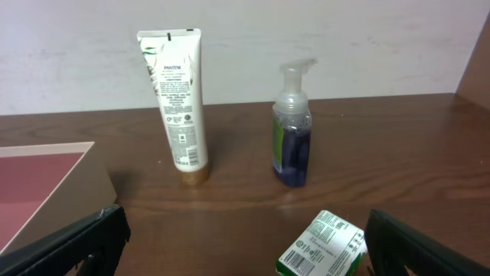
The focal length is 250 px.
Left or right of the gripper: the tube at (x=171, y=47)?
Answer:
Left.
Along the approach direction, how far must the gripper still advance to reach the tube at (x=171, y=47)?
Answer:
22.9 centimetres.
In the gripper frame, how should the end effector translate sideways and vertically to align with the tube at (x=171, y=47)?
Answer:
Left: 8.4 centimetres, up: 4.7 centimetres.
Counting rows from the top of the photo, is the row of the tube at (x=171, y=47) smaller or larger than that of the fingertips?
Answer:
Smaller.
